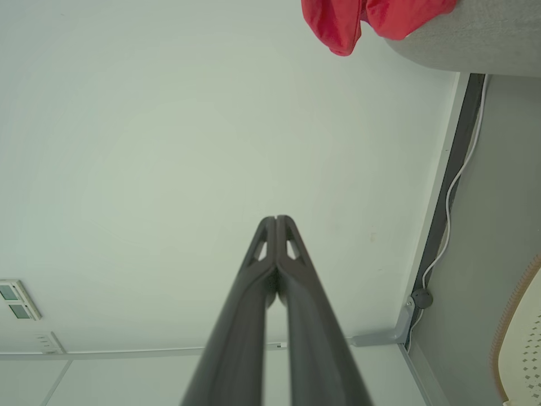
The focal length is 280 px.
1. Please tell me the depth of point (500,144) as seen from the camera.
20.6 inches
2. Need depth of point (533,92) from the camera.
17.6 inches
3. Based on this photo, what's the distance between point (267,131) and point (500,144)?
17.7 inches
4. Check whether the distance from the camera to point (136,252) exceeds 20 inches.
yep
5. Now determine: point (434,155) or point (232,254), which is farther from the camera?
point (232,254)
6. I'm checking: point (481,338) further than 10 inches from the camera?
yep
7. From point (434,155), how far is point (533,92)?
8.1 inches
8. From the camera, how far is point (267,131)?
22.7 inches
